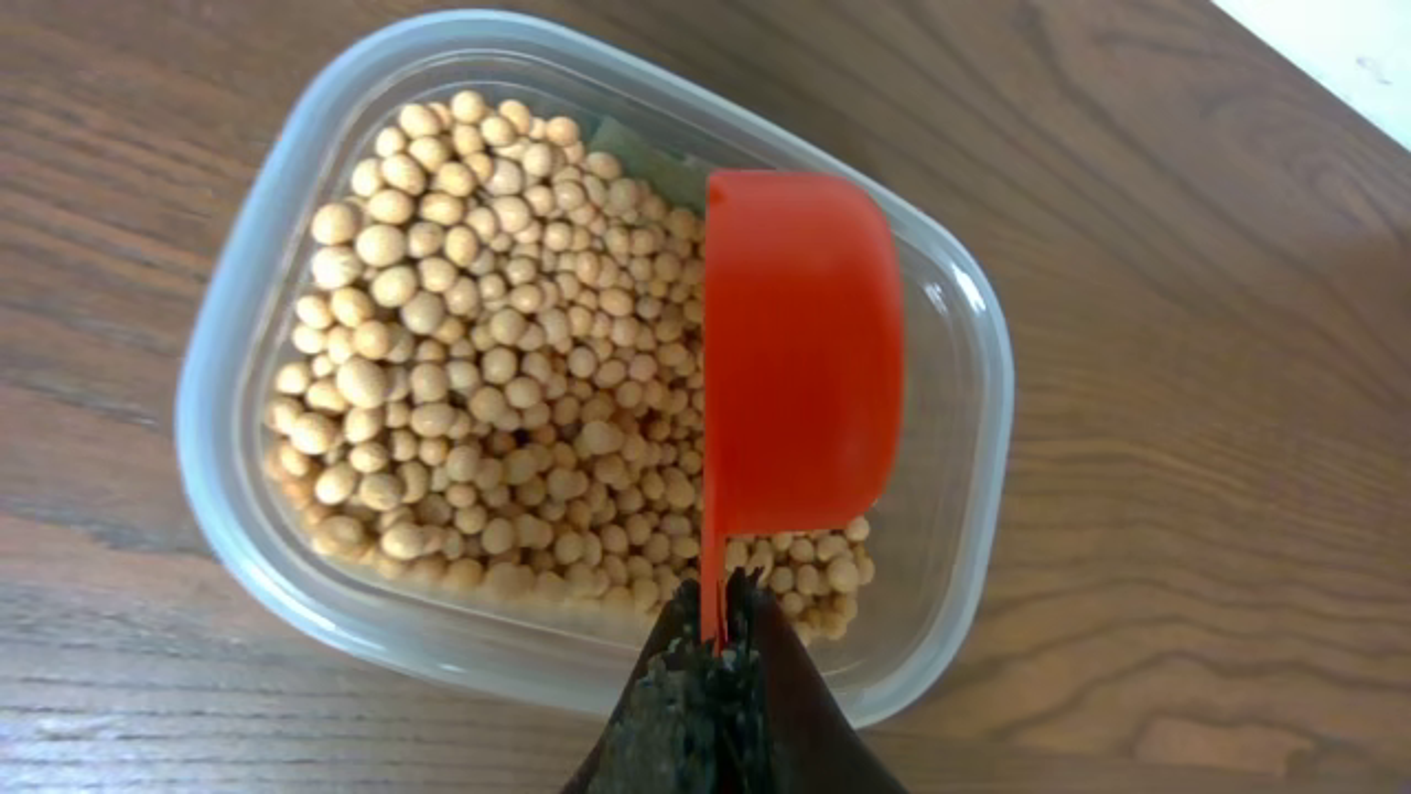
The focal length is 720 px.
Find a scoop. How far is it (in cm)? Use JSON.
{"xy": [801, 254], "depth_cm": 9.8}
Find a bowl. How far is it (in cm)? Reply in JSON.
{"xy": [541, 658], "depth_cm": 13.1}
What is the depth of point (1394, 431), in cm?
39.2
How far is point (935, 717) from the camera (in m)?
0.246
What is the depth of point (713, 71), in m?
0.228
